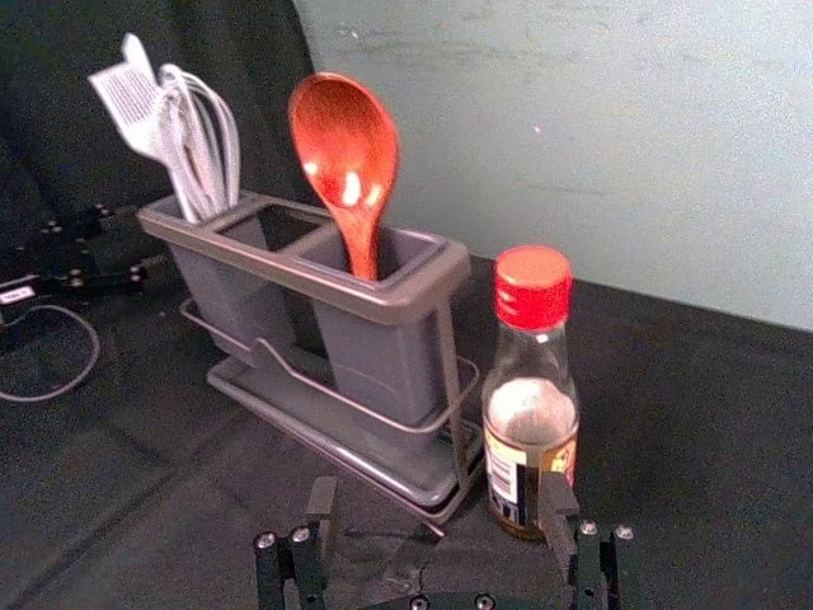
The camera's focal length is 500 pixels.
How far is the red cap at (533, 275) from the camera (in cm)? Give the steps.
Real span ≈ 3.5 cm
Edge pixels: (533, 245), (533, 329)
Span in the image = 329 − 245 = 84 px
Distance = focal length × real span ÷ span in the image = 500 × 3.5 ÷ 84 = 20.8 cm
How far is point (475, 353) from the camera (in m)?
0.423
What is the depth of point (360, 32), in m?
0.804
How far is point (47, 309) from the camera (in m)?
0.551
